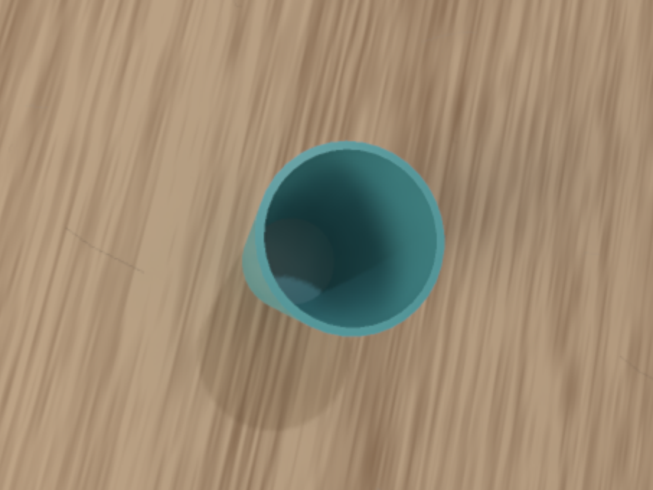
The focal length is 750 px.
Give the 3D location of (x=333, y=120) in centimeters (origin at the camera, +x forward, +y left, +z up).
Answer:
(37.8, -0.4, 6.3)

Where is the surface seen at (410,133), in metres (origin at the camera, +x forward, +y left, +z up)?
(0.388, -0.044, 0.058)

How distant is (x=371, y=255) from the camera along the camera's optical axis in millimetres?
323

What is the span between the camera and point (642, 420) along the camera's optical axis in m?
0.404

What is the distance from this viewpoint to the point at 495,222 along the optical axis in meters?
0.394

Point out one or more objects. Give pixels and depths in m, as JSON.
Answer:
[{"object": "cup", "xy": [345, 239], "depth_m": 0.349}]

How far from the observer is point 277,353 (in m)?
0.360

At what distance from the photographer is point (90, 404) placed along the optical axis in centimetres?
33.8

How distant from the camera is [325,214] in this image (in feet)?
1.133

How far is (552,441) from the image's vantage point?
0.390 m

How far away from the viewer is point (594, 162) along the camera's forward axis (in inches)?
16.25
